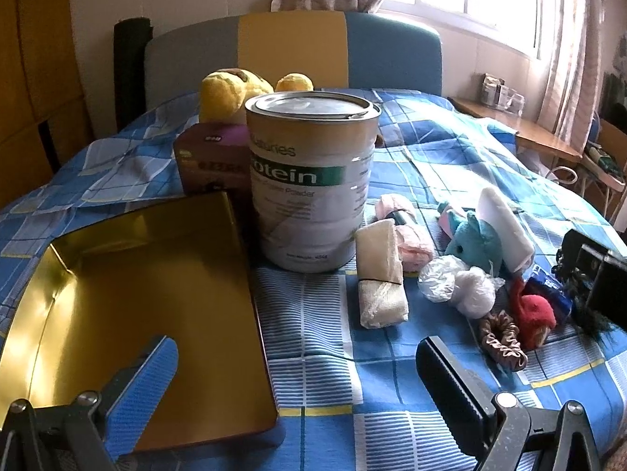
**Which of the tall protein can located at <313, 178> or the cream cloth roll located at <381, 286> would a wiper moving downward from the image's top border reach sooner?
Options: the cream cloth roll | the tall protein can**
the tall protein can

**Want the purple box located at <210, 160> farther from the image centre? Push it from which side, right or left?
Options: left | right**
right

